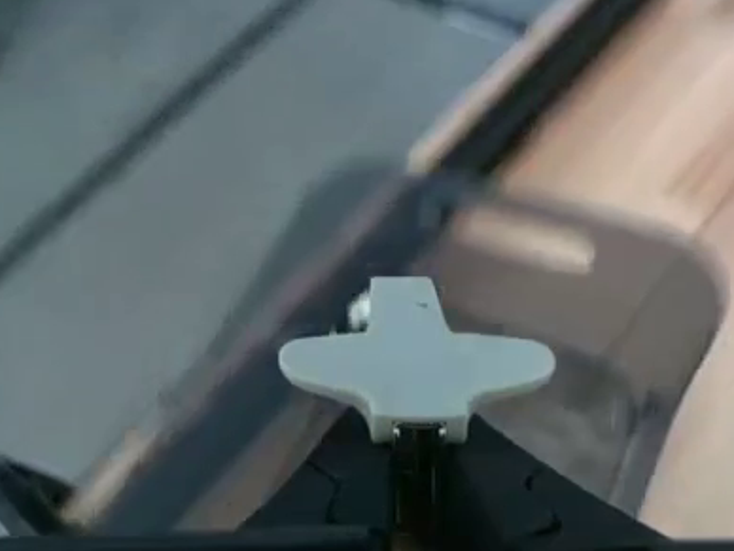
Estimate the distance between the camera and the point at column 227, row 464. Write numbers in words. twenty-five centimetres
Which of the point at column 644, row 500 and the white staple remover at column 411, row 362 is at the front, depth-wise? the white staple remover at column 411, row 362
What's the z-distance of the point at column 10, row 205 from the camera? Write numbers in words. one hundred eighty-one centimetres
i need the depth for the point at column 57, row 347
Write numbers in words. one hundred forty-nine centimetres
